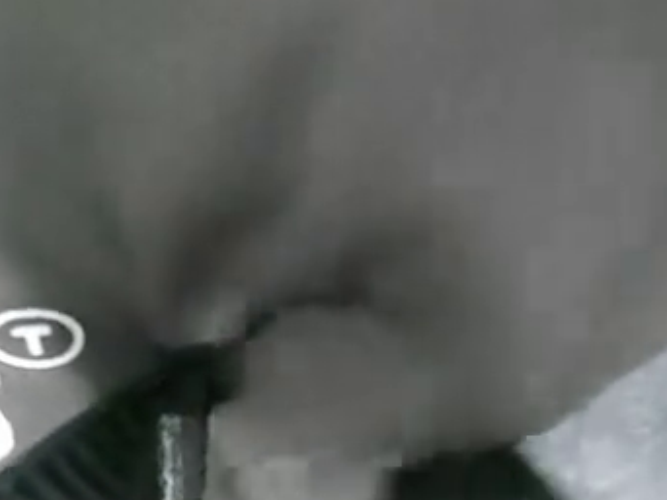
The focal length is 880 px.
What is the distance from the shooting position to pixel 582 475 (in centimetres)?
12.2

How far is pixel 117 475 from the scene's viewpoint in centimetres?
10.5

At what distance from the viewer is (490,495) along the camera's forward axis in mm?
107

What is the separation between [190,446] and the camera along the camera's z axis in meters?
0.11

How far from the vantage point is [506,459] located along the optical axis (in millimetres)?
115

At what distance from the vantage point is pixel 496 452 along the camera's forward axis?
118 mm

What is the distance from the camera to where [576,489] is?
0.405 ft
